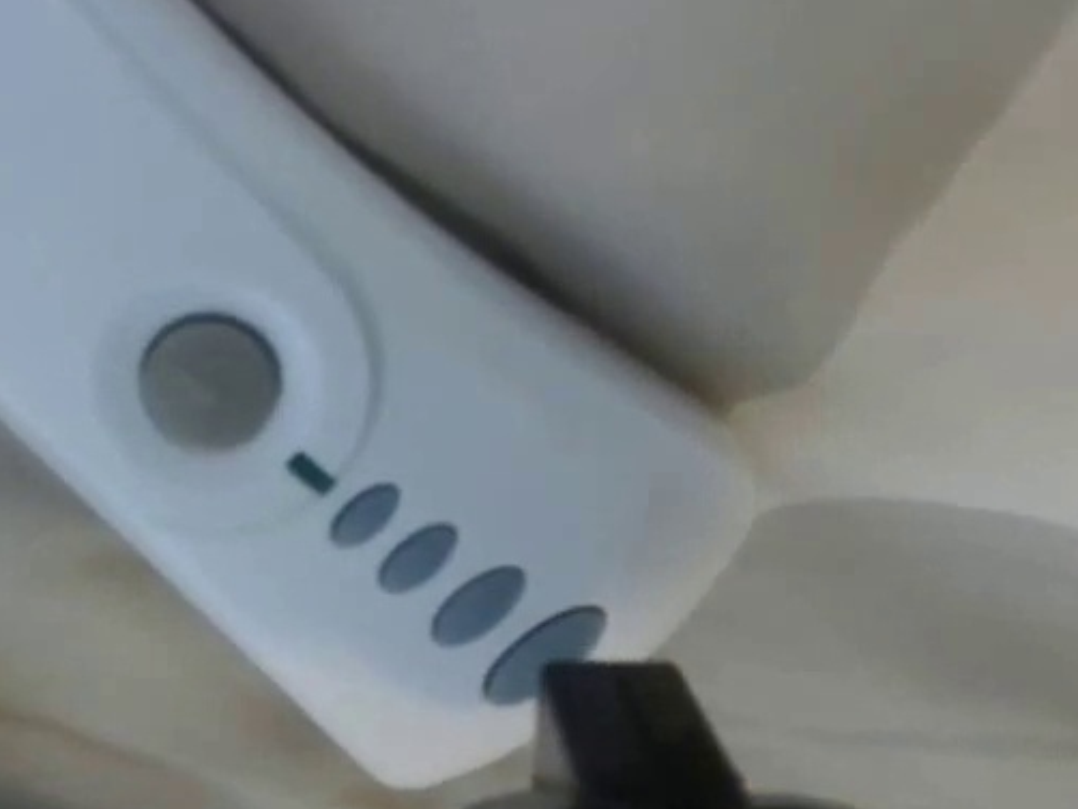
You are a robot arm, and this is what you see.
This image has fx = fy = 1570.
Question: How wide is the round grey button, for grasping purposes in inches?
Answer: 0.6 in

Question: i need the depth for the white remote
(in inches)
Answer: 6.2 in

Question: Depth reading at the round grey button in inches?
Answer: 6.5 in

